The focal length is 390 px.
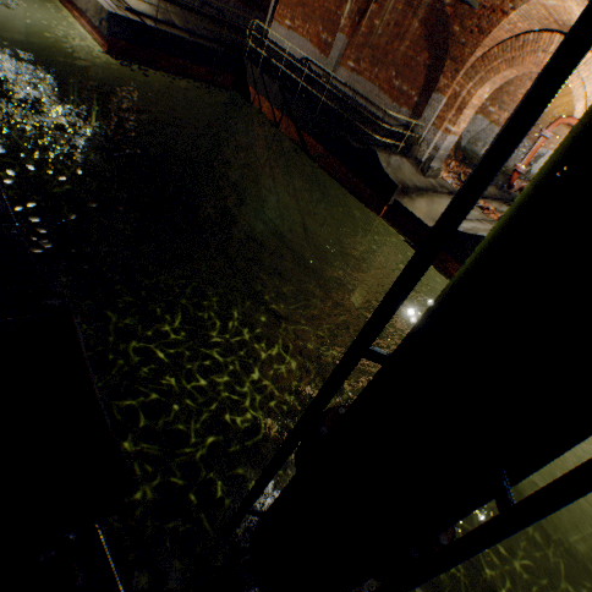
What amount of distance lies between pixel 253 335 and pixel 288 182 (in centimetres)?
639

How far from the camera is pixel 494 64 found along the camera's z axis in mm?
11508

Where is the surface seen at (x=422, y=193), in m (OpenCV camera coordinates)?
(4.08, -3.22, 12.62)

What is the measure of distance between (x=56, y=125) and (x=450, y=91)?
14529mm

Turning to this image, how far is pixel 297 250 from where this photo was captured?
1514 centimetres

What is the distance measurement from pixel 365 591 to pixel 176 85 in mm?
16934

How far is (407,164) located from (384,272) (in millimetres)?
3692

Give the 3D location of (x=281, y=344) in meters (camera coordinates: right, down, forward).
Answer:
(-0.42, 1.55, 12.17)

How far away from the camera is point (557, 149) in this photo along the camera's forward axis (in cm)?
166

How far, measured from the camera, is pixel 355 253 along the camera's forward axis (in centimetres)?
1324

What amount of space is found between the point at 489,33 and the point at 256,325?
34.3 ft

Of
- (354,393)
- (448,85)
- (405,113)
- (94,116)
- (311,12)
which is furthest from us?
(311,12)

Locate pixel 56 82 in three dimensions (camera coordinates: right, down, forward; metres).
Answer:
(-10.07, -8.94, 17.63)

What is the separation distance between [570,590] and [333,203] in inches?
494

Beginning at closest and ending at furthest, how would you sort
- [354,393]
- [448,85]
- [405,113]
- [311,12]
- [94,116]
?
[354,393], [448,85], [405,113], [94,116], [311,12]

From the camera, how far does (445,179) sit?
15.1 metres

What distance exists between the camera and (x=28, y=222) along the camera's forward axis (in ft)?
38.5

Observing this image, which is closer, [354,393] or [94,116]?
[354,393]

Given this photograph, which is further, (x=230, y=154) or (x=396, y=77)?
(x=230, y=154)

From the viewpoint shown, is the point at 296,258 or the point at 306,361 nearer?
the point at 306,361

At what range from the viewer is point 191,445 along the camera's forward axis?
8505 mm

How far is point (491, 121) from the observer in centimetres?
1651

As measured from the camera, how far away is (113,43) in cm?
1339
